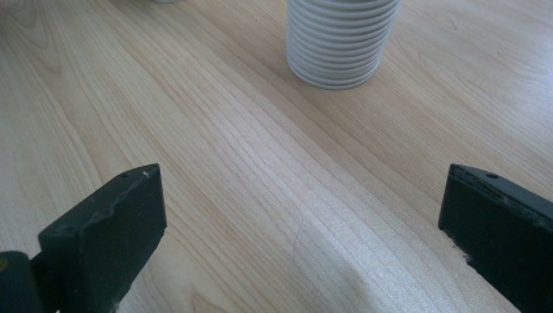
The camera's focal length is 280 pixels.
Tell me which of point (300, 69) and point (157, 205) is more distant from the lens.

Point (300, 69)

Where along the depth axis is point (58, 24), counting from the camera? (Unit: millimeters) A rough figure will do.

265 millimetres

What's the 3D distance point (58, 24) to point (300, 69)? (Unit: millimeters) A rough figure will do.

238 millimetres

